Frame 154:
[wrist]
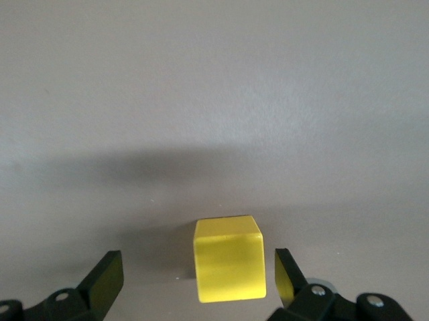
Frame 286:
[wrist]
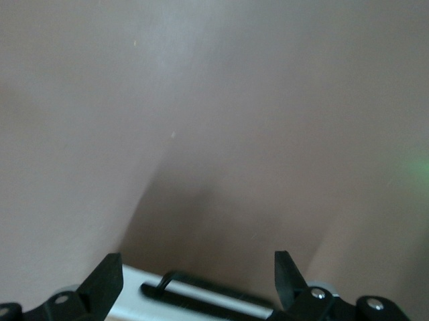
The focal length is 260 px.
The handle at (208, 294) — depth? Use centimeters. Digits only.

31.4

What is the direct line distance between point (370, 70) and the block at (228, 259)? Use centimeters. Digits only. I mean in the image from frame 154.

19.3

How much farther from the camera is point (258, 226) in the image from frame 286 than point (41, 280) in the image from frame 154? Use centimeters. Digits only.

25.3

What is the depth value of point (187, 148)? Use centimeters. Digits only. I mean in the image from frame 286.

43.4

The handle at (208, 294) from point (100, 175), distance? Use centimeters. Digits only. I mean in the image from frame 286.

24.8

